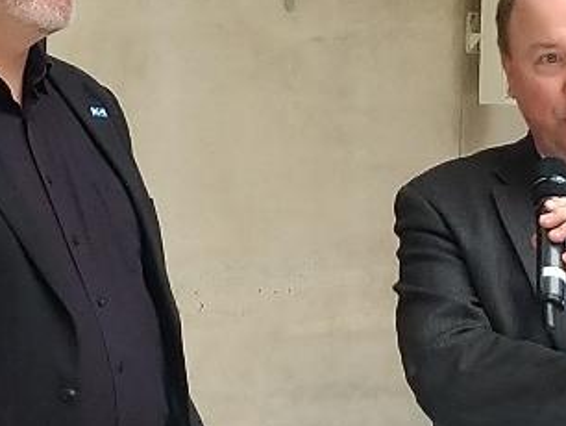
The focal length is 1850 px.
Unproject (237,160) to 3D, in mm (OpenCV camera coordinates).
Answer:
(-111, -129, 4540)

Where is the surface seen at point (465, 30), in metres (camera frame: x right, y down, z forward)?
(0.49, -0.49, 5.00)

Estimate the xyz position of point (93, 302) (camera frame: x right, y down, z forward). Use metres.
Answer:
(-0.26, 0.12, 2.54)

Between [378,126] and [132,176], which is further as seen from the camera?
[378,126]

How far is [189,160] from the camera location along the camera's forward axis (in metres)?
4.43

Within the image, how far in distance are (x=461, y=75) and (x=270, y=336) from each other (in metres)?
0.93

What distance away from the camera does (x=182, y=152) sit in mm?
4418

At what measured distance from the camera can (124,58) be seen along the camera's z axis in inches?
169

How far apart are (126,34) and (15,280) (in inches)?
76.1

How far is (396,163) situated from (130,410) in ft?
8.03

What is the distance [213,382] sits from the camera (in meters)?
4.50

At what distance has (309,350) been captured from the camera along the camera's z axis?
4.72 meters

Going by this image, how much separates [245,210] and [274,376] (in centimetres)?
43

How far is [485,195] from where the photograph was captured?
292 centimetres

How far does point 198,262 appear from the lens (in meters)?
4.46

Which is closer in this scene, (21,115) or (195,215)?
(21,115)

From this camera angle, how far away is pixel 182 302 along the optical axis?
4406 millimetres

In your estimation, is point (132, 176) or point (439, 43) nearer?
point (132, 176)

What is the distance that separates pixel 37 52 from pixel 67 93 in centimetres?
8

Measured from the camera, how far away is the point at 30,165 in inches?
101

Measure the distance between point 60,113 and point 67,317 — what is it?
373 millimetres
